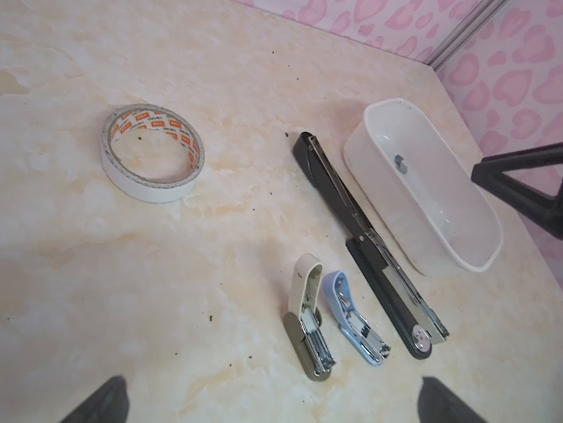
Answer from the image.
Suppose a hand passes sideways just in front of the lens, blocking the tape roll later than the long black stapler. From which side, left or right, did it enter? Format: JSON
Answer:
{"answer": "right"}
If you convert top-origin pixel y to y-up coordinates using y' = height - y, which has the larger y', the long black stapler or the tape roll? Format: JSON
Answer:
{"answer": "the tape roll"}
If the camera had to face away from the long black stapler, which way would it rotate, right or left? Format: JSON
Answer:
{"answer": "left"}
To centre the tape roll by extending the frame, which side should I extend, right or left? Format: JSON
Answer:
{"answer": "left"}
